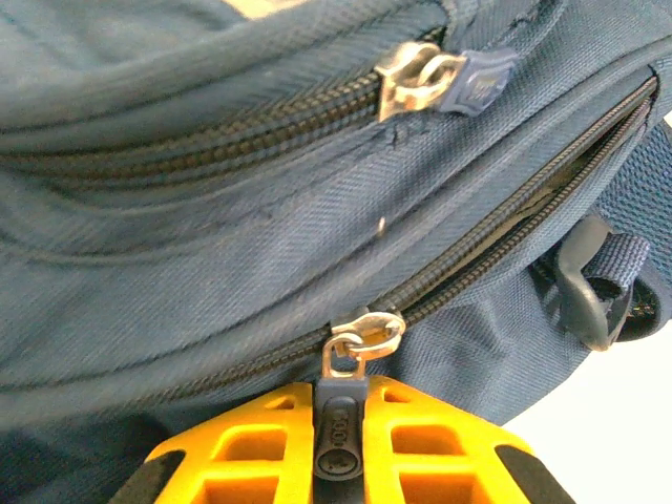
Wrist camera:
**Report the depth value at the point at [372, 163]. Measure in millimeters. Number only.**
77

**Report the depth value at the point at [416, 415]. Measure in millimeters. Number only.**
73

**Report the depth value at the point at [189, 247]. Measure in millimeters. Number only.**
73

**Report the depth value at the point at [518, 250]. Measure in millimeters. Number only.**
96

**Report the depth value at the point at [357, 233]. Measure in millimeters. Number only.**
81

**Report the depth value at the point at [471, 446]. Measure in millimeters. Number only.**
63

